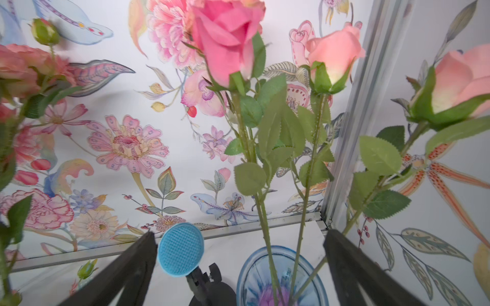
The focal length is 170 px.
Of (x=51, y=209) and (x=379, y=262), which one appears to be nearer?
(x=379, y=262)

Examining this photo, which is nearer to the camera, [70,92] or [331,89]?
[331,89]

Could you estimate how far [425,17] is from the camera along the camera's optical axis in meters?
0.24

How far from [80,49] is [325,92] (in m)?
0.36

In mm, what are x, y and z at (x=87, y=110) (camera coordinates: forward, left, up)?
(314, 278, 62)

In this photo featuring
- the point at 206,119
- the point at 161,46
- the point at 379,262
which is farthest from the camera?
the point at 379,262

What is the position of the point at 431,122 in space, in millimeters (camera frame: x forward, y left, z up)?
(153, -172, 20)

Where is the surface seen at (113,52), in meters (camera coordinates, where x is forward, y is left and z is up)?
(0.276, 0.203, 0.142)

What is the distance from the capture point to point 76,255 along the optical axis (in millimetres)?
490

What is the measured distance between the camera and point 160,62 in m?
0.29

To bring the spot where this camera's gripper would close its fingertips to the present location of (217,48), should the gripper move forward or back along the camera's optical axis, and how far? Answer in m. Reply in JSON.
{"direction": "forward", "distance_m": 0.032}

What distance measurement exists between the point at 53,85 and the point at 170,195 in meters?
0.29

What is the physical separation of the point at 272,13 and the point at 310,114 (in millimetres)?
191

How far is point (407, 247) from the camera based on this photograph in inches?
12.22

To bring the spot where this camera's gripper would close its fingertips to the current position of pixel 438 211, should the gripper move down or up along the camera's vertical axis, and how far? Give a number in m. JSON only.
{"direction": "down", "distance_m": 0.040}

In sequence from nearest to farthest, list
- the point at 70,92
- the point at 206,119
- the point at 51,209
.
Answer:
1. the point at 70,92
2. the point at 206,119
3. the point at 51,209

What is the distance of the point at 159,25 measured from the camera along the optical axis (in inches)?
10.47

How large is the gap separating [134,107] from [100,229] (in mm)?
367

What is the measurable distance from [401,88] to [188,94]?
14.59 inches

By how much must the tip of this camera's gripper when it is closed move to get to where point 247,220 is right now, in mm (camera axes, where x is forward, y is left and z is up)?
(427, -23, -158)

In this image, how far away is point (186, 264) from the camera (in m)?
0.17

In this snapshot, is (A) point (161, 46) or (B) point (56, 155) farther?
(B) point (56, 155)

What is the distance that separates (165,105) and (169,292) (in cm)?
38.8

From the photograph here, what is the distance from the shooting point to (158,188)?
42.1 centimetres

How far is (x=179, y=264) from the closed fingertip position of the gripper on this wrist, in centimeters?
11.1

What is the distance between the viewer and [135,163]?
1.248 ft

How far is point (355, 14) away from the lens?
289 millimetres
